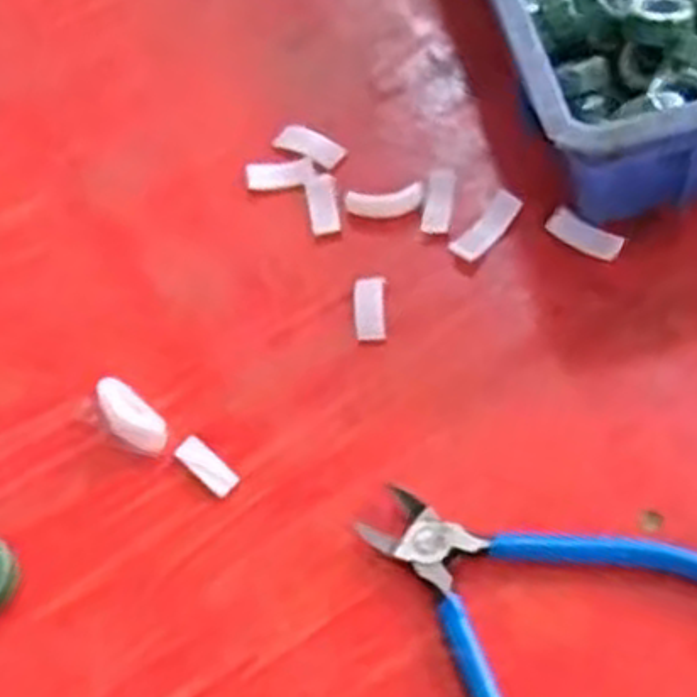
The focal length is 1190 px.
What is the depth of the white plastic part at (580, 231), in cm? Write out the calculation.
Opposite edges: (548, 218), (620, 254)
Real size ≈ 3.6 cm
Apparent size = √((620 − 548)² + (254 − 218)²) = 80 px
Distance from the camera = focal length × real size ÷ apparent size = 1190 × 3.6 ÷ 80 = 53.5 cm
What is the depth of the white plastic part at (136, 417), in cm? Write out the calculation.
Opposite edges: (95, 384), (165, 451)
Real size ≈ 4.0 cm
Apparent size = √((165 − 95)² + (451 − 384)²) = 97 px
Distance from the camera = focal length × real size ÷ apparent size = 1190 × 4.0 ÷ 97 = 49.1 cm
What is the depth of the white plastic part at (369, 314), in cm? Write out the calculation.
Opposite edges: (368, 277), (370, 344)
Real size ≈ 2.9 cm
Apparent size = √((370 − 368)² + (344 − 277)²) = 67 px
Distance from the camera = focal length × real size ÷ apparent size = 1190 × 2.9 ÷ 67 = 51.5 cm
